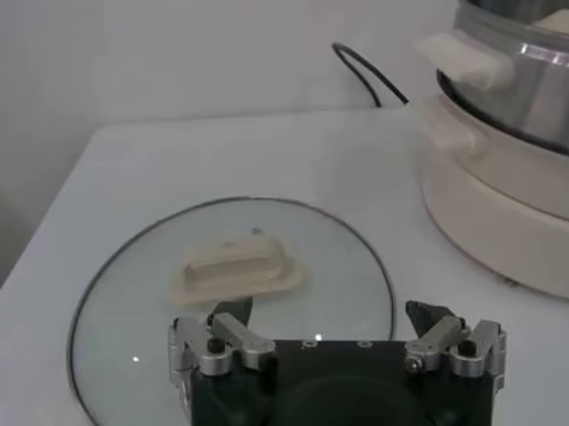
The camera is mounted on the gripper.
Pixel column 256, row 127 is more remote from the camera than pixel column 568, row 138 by 34.1 cm.
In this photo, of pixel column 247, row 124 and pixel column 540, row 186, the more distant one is pixel column 247, row 124.
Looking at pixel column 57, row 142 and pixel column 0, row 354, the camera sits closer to pixel column 0, row 354.
